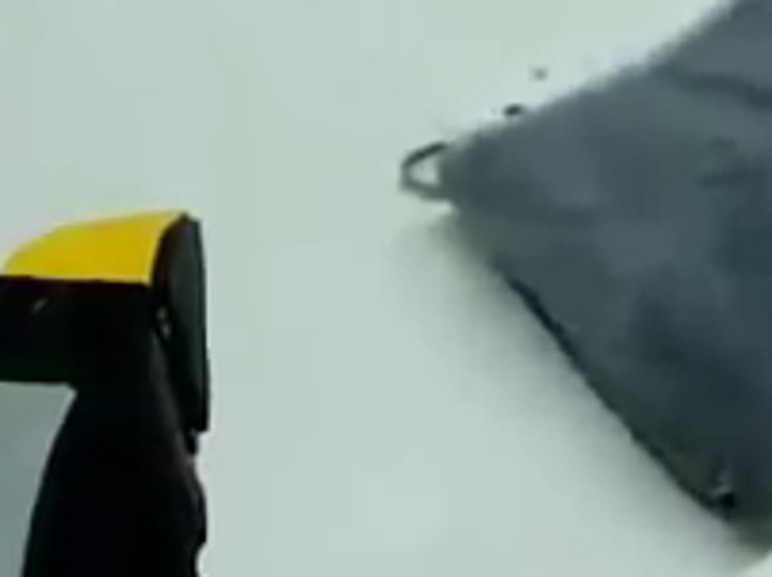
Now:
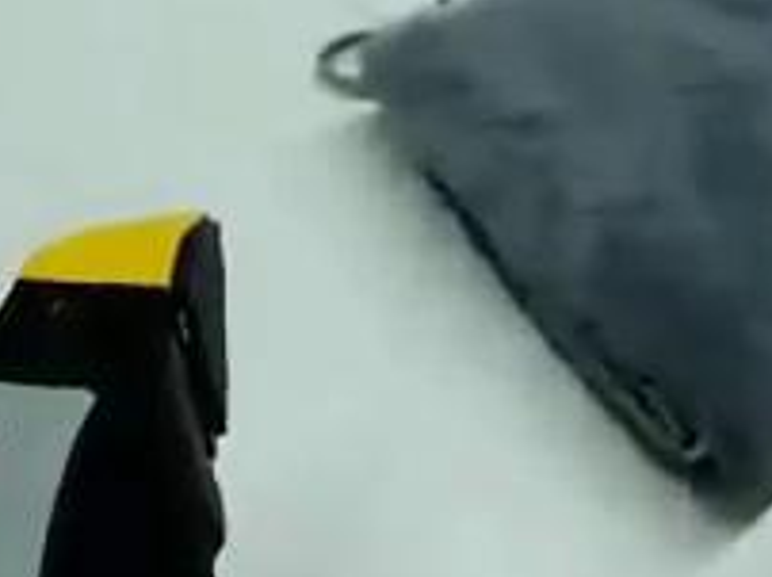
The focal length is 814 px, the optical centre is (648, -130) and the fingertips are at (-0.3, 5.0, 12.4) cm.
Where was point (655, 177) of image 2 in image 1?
[685, 257]
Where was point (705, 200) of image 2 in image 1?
[727, 274]
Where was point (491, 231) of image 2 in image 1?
[551, 309]
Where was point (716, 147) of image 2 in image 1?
[739, 228]
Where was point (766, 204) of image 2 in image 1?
out of view
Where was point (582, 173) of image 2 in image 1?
[624, 256]
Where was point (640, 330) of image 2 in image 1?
[670, 387]
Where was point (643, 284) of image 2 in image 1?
[673, 348]
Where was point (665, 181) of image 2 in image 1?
[694, 260]
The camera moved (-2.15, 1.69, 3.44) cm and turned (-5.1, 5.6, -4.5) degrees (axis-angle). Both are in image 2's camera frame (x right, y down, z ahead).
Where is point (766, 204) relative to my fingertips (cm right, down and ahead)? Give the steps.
In image 1: out of view, so can't triangulate
Depth by eye ≈ 20.6 cm
Right of the camera ≈ 3.2 cm
Down from the camera ≈ 9.1 cm
From the fingertips = (right, down, depth) − fingertips = (3.2, 9.1, 20.6) − (-0.3, 5.0, 12.4) = (3.5, 4.1, 8.2) cm
Between the fingers? no
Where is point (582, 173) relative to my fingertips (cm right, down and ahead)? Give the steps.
In image 1: (624, 256)
Lens distortion: large, but it has little effect on this depth
Corrected for the turn = (624, 256) rotated by (5.1, -5.6, 4.5) degrees = (520, 168)
Shift in x = 520 − 582 = -62 px
Pixels from centre = 520 − 648 = -128 px
Depth = (focal length × move right − pixels from centre × move ahead) ÷ shift = (814 × (-2.15) − (-128) × 3.44) ÷ (-62) = (-1750.1 − (-440.32)) ÷ (-62) = -1309.78 ÷ (-62) = 21.1 cm
Right of the camera ≈ -1.8 cm
Down from the camera ≈ 8.3 cm
From the fingertips = (right, down, depth) − fingertips = (-1.8, 8.3, 21.1) − (-0.3, 5.0, 12.4) = (-1.5, 3.3, 8.7) cm
Between the fingers? no
